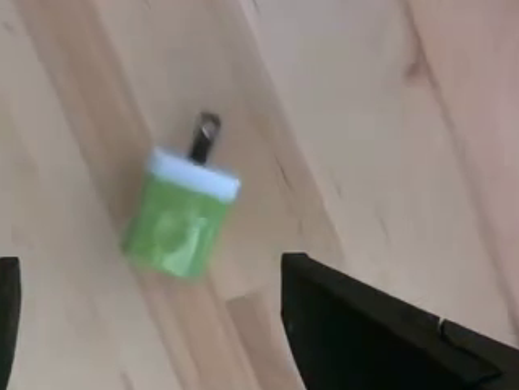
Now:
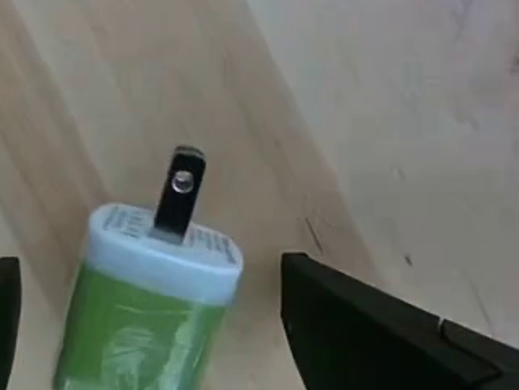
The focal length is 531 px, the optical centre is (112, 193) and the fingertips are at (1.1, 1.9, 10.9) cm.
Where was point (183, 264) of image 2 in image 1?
[207, 174]
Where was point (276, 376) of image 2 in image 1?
[257, 267]
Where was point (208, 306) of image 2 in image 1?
[220, 202]
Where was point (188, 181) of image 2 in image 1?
[211, 129]
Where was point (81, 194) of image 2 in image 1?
[136, 141]
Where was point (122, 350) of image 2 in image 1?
[166, 219]
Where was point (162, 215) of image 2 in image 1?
[194, 152]
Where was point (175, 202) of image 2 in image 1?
[202, 144]
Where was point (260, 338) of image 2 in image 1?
[248, 247]
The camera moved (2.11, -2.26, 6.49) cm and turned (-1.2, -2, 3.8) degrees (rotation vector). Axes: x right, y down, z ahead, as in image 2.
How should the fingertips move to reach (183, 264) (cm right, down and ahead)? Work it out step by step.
Same point in image 1: (207, 174)
Lens distortion: small
With the camera's turn undone = (207, 174) rotated by (1.2, 2, -3.8) degrees = (225, 156)
Shift in y = 156 - 264 = -108 px
Pixels from centre = 156 - 193 = -37 px
Depth = (focal length * move down - pixels from centre * move ahead) / shift = (531 * (-2.26) - (-37) * 6.49) / (-108) = (-1200.06 - (-240.13)) / (-108) = -959.93 / (-108) = 8.9 cm
Right of the camera = (x - centre x) * depth / focal length = (183 - 112) * 8.9 / 531 = 1.2 cm
Down from the camera = (y - centre y) * depth / focal length = (264 - 193) * 8.9 / 531 = 1.2 cm
Offset = (right, down, depth) - fingertips = (1.2, 1.2, 8.9) - (1.1, 1.9, 10.9) = (0.1, -0.7, -2.0) cm
Between the fingers? maybe
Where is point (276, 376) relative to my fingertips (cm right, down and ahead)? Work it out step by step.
Same point in image 1: (257, 267)
Lens distortion: small
With the camera's turn undone = (257, 267) rotated by (1.2, 2, -3.8) degrees = (281, 246)
Shift in y = 246 - 376 = -130 px
Pixels from centre = 246 - 193 = 53 px
Depth = (focal length * move down - pixels from centre * move ahead) / shift = (531 * (-2.26) - 53 * 6.49) / (-130) = (-1200.06 - 343.97) / (-130) = -1544.03 / (-130) = 11.9 cm
Right of the camera = (x - centre x) * depth / focal length = (276 - 112) * 11.9 / 531 = 3.7 cm
Down from the camera = (y - centre y) * depth / focal length = (376 - 193) * 11.9 / 531 = 4.1 cm
Offset = (right, down, depth) - fingertips = (3.7, 4.1, 11.9) - (1.1, 1.9, 10.9) = (2.6, 2.2, 1.0) cm
Between the fingers? no
